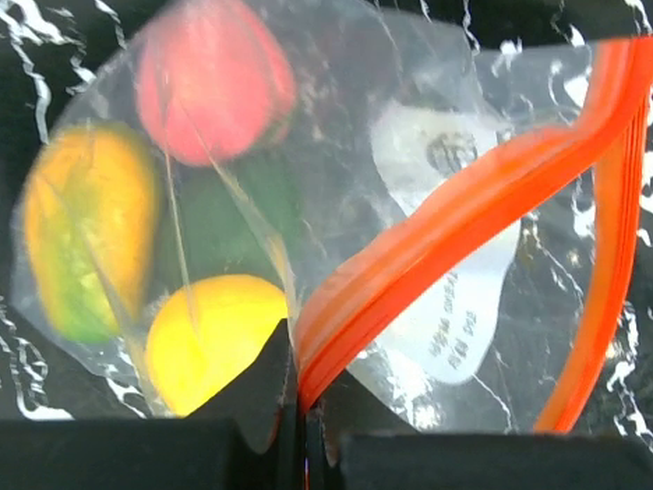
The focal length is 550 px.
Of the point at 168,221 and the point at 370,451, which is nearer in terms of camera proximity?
the point at 370,451

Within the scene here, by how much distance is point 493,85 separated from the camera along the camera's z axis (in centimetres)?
32.9

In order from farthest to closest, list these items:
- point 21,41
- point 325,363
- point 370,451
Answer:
point 21,41 > point 325,363 > point 370,451

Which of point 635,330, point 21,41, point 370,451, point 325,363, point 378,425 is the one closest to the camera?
point 370,451

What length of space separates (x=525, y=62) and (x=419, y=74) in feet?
0.205

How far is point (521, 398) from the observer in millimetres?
343

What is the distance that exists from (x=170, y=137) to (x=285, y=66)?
75 millimetres

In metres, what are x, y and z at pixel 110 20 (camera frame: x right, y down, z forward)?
(-0.117, -0.122, 0.295)

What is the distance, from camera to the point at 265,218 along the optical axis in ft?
1.014

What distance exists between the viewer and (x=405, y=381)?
13.13 inches

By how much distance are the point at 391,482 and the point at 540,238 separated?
0.325 metres

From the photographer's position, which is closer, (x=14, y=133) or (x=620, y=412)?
(x=14, y=133)

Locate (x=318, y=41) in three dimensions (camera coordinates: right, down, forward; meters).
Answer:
(-0.005, -0.114, 0.309)

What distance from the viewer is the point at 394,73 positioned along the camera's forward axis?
1.045ft

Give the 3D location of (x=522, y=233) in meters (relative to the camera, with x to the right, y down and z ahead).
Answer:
(0.118, -0.006, 0.331)

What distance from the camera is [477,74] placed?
323 millimetres

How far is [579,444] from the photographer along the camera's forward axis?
0.034 m

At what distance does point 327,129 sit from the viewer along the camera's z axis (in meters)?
0.318

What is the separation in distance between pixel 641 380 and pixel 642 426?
3.2 centimetres

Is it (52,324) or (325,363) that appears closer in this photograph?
(325,363)

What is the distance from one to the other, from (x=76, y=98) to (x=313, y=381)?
262mm

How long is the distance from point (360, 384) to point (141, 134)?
0.790 ft

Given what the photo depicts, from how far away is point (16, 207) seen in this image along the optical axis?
0.301 metres
